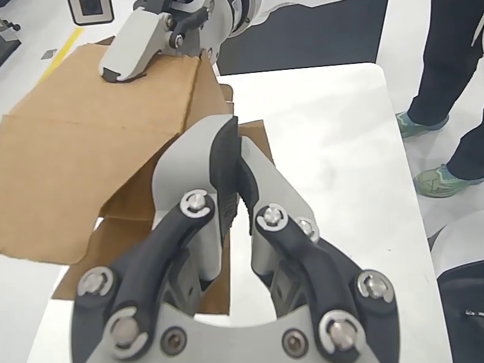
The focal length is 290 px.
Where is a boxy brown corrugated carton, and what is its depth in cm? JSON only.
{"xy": [75, 153], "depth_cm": 12.1}
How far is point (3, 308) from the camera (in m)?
1.163
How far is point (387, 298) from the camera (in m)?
0.066
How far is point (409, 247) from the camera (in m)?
0.399
